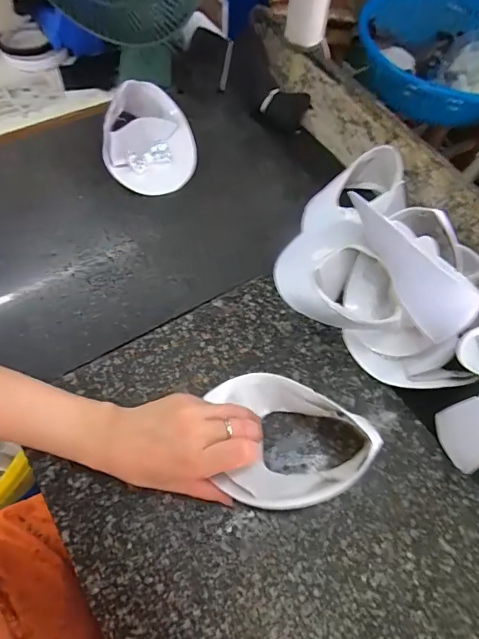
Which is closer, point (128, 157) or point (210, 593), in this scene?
point (210, 593)

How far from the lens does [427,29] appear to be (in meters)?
1.128

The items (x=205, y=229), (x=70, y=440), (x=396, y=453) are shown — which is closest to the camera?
(x=70, y=440)

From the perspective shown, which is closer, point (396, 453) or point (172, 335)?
point (396, 453)

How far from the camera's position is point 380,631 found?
31.8cm

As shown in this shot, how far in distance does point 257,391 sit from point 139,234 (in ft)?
0.833

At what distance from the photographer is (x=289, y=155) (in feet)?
2.039

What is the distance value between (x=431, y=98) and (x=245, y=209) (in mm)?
795

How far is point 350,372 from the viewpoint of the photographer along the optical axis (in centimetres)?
43.6

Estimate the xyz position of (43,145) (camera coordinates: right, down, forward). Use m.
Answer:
(-0.279, -0.245, 0.601)

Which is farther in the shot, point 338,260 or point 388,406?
point 338,260

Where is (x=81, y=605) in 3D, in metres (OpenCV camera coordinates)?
(-0.164, 0.298, 0.400)

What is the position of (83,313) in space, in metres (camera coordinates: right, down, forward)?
(-0.176, -0.005, 0.463)

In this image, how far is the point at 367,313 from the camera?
441 millimetres

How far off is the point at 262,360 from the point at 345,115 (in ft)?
1.208

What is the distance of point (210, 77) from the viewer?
0.667m

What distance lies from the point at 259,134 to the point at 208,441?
1.676 feet

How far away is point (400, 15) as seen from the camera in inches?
43.28

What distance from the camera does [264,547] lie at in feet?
1.134

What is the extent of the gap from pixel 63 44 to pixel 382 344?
685 millimetres

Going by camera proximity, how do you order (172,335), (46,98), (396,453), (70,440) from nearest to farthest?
(70,440), (396,453), (172,335), (46,98)

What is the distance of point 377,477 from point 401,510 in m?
0.035

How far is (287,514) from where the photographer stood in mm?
361
